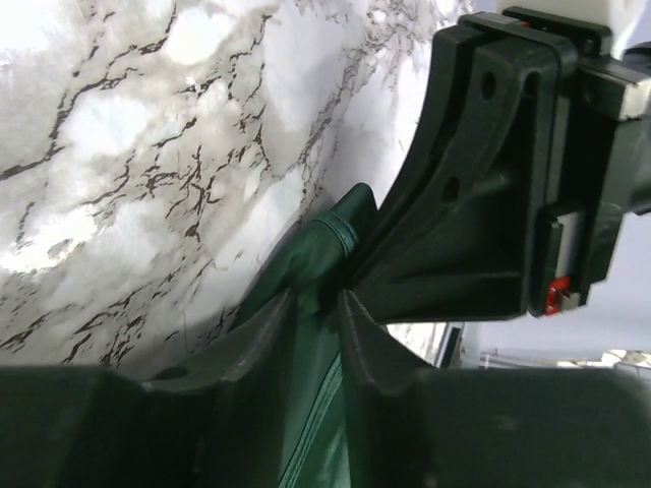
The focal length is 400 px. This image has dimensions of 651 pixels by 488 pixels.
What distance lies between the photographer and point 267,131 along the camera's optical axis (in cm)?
13.8

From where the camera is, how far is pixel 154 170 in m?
0.10

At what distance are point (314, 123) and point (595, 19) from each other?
0.322 ft

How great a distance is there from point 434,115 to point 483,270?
0.06m

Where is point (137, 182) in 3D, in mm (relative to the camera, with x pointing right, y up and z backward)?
(-46, 16, -96)

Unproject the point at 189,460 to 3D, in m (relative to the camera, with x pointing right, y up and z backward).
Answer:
(-0.021, -0.032, -0.060)

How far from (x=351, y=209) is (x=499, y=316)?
0.243ft

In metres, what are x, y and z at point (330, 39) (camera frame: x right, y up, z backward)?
(0.001, 0.090, -0.170)

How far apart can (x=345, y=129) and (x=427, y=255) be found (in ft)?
0.26

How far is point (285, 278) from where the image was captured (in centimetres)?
14.7

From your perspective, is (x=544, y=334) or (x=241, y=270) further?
(x=544, y=334)

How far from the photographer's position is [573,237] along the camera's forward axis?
0.426 ft

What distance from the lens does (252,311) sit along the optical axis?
133mm

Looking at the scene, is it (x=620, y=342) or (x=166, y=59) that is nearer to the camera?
(x=166, y=59)

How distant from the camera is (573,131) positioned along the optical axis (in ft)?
0.37

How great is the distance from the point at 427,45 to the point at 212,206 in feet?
0.82

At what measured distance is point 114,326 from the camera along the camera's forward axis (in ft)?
0.31

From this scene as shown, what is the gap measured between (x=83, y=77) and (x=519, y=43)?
0.11 meters

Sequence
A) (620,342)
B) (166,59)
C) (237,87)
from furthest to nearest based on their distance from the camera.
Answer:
(620,342) > (237,87) > (166,59)

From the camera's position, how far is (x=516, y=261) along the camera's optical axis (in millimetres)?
144

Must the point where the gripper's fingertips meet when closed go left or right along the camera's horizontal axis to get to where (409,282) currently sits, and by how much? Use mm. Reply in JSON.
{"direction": "right", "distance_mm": 38}

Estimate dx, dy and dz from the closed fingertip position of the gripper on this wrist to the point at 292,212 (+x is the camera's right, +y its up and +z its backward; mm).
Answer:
(-8, 33, -8)

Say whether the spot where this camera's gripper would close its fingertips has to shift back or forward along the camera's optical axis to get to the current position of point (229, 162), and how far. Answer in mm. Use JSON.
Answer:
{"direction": "back", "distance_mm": 26}

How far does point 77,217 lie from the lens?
0.277 ft

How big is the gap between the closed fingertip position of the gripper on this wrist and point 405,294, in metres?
0.04

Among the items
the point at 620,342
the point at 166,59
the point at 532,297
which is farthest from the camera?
the point at 620,342

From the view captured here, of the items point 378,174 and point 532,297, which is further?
point 378,174
